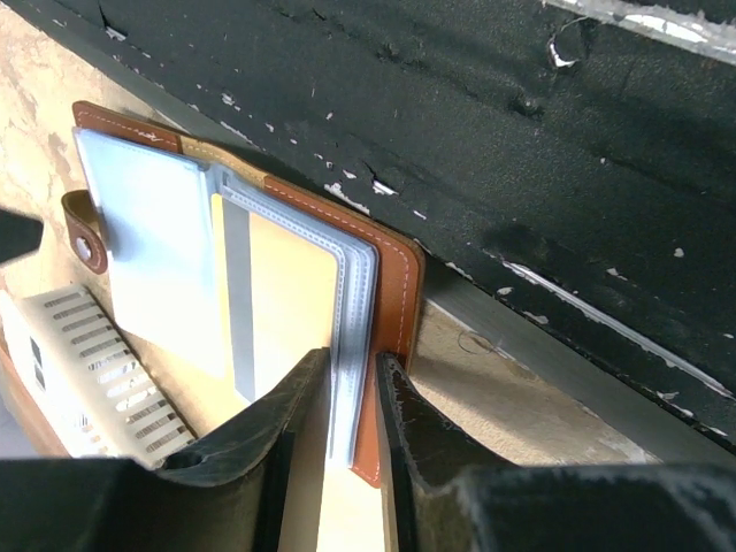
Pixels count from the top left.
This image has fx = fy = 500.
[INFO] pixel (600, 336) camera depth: 0.102 meters
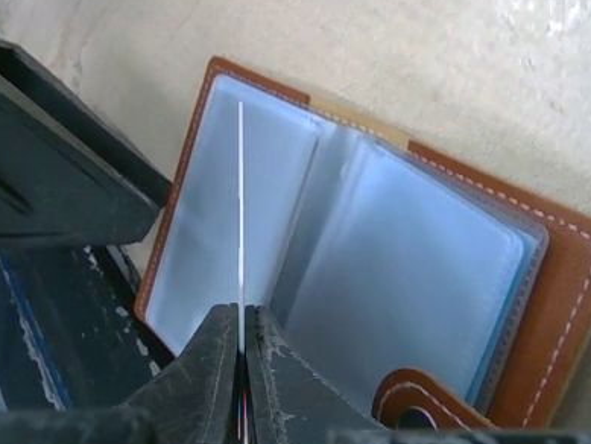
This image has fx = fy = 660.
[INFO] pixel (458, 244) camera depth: 0.144 meters
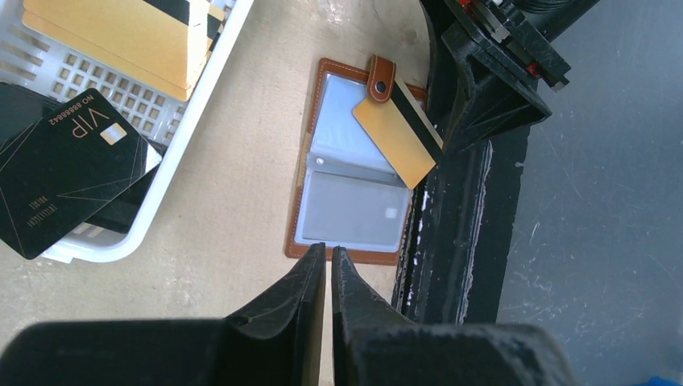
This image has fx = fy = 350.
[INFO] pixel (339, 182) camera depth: 0.275 meters
